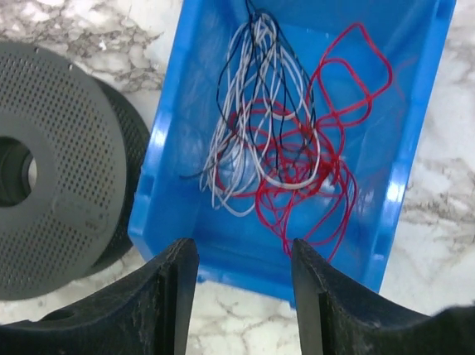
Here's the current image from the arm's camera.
1. Suppose the black perforated spool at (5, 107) and a cup placed at the exact middle of the image trade positions. Which way does the cup travel, left or right?
left
2. Would the black perforated spool appear on the left or right if this photo were shown mirrored?
right
